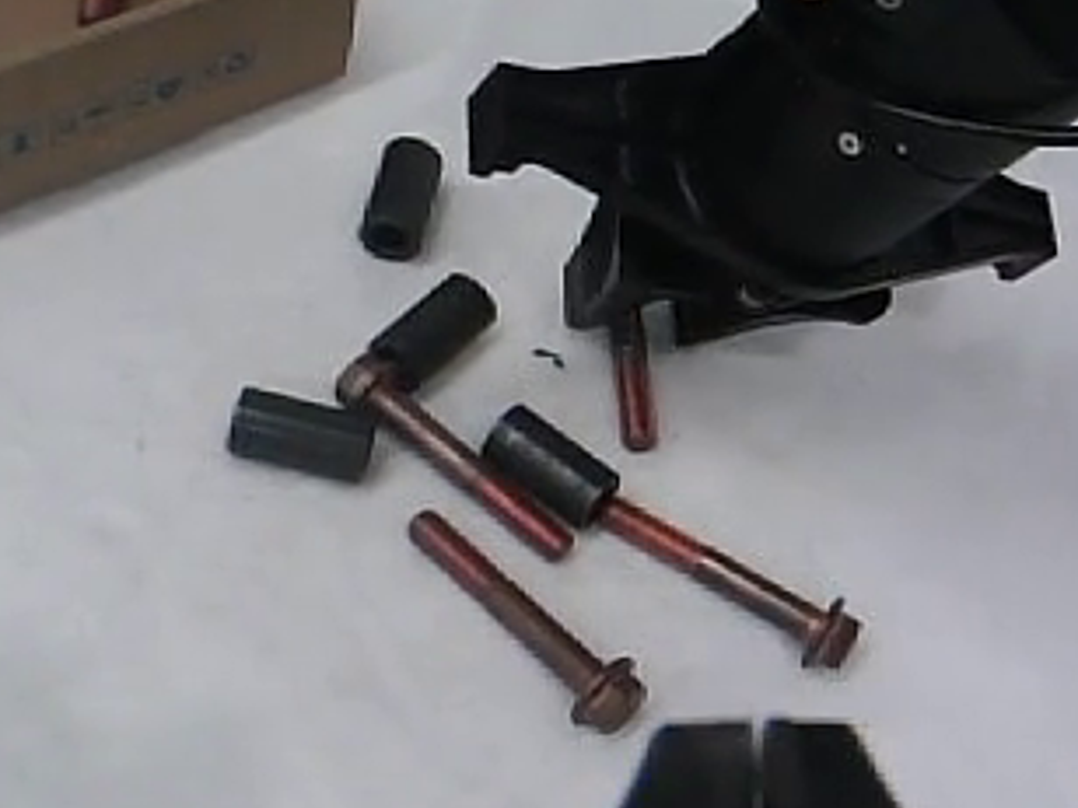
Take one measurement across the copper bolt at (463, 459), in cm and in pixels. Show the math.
Actual size ≈ 7.1 cm
Edges: (349, 373), (572, 542)
Size in the image = √((572 − 349)² + (542 − 373)²) = 280 px
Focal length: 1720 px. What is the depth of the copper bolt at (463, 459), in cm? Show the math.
Distance from the camera = focal length × actual size / size in the image = 1720 × 7.1 / 280 = 43.6 cm
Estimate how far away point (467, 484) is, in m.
0.440
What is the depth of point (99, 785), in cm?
37.6
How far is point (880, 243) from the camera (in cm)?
38.7
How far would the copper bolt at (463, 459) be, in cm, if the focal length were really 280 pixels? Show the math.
Distance from the camera = focal length × actual size / size in the image = 280 × 7.1 / 280 = 7.1 cm
